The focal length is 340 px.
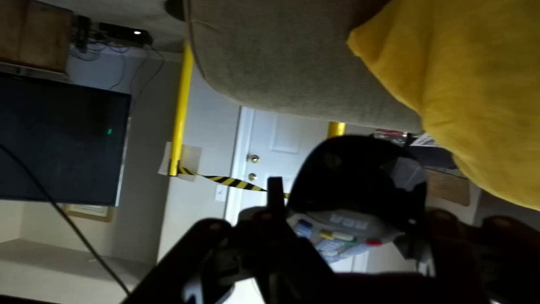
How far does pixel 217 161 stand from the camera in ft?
7.982

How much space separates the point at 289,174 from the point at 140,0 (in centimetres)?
147.5

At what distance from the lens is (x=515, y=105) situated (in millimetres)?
226

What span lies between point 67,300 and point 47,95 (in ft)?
5.277

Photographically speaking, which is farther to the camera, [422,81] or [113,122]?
[113,122]

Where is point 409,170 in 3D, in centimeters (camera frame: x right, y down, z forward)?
(5.9, 0.8, 14.3)

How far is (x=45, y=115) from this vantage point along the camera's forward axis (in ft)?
8.333

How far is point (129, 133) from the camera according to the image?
2843 millimetres

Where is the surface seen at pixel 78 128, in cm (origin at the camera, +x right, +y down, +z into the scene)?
(-142.6, -17.1, 254.7)

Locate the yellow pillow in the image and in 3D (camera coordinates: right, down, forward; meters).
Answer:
(492,84), at (0.153, -0.046, 0.233)

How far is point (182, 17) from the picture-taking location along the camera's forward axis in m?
2.272

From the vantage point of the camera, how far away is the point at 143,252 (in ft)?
9.588

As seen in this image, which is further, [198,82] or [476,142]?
[198,82]

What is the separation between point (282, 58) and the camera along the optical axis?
42.2cm

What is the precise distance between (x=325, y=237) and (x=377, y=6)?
294 millimetres

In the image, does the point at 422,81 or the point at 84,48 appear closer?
the point at 422,81

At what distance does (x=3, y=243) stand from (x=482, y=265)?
3854mm

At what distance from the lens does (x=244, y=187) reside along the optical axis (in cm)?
218.2
